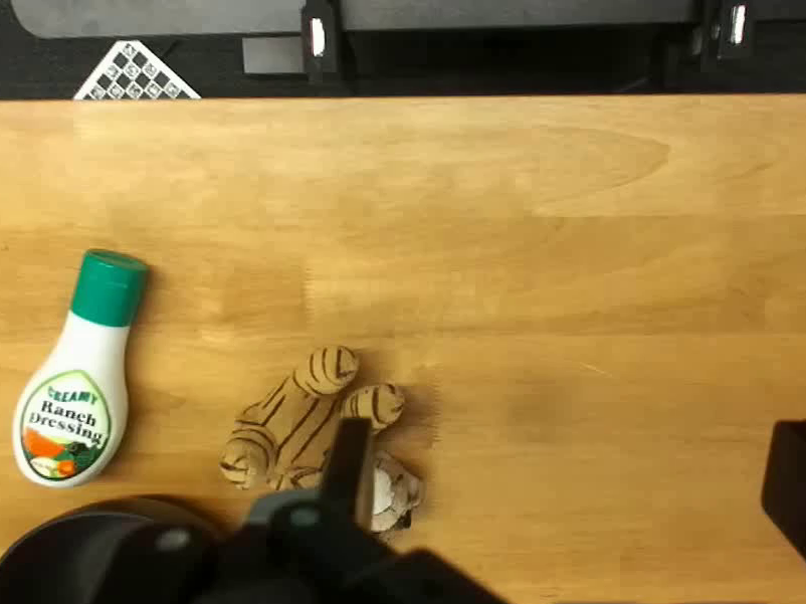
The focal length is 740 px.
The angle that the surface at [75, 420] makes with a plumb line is 79 degrees.
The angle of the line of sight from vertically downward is 10 degrees.
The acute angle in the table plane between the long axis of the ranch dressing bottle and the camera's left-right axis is 63 degrees.
